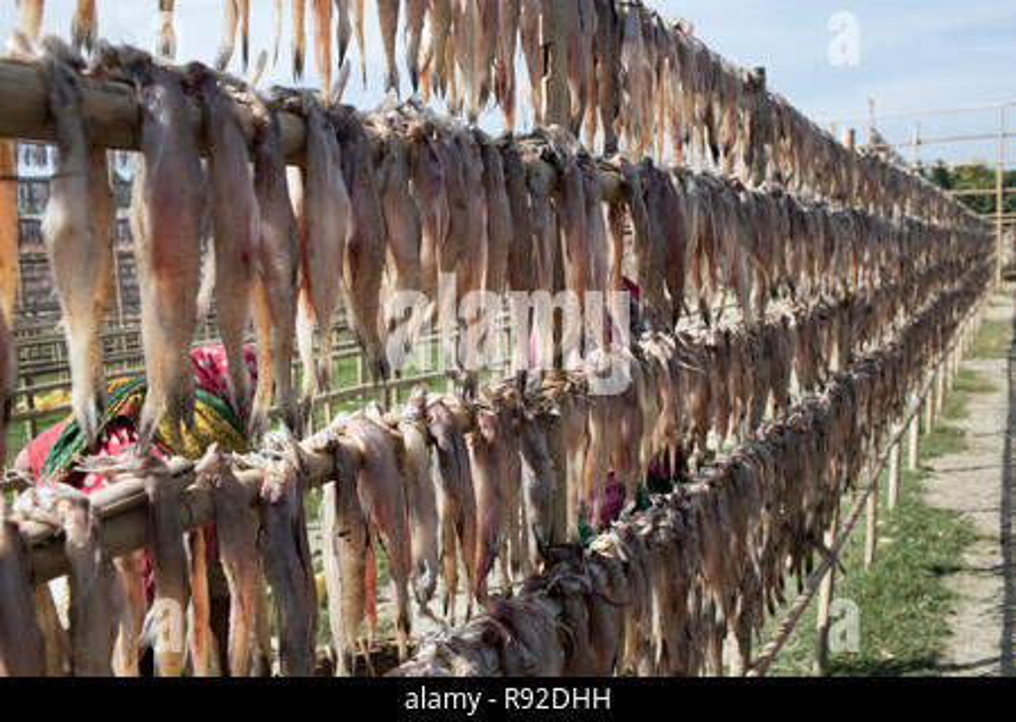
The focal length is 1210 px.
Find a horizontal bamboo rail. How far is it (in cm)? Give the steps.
Position in the image: (134, 508)
Opposite edges: (30, 551), (330, 454)
Apparent span = √((330 - 30)² + (551 - 454)²) = 315 px
Real span ≈ 55.7 cm
Distance from the camera = focal length × real span / apparent span = 1210 × 55.7 / 315 = 214.0 cm
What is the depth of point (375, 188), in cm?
228.4
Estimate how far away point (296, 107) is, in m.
2.217
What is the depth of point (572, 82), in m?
2.946
